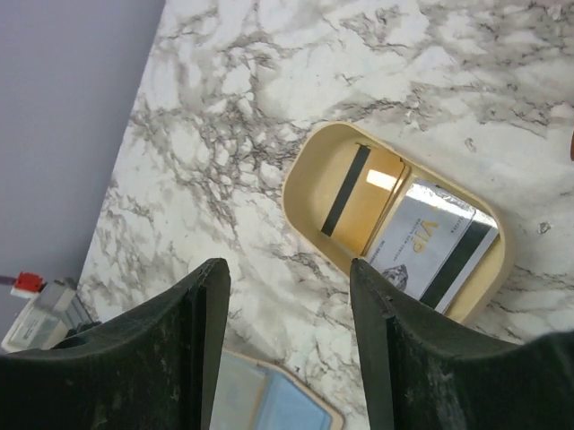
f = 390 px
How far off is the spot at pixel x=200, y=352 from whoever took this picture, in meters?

0.107 metres

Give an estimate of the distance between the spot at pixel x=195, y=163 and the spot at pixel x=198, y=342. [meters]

0.448 metres

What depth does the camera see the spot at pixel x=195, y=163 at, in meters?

0.531 metres

